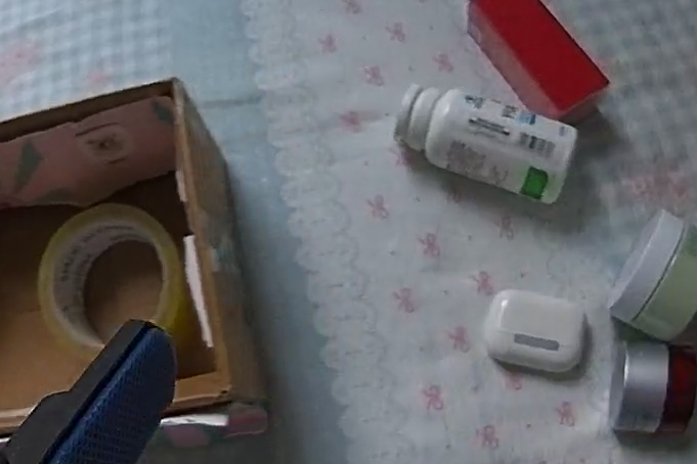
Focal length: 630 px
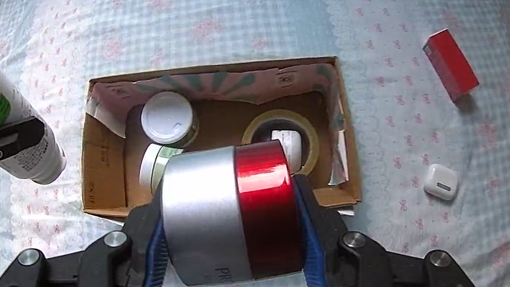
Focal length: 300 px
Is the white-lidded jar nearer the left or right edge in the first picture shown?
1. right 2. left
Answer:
1.
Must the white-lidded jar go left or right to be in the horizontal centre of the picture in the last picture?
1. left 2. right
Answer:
2.
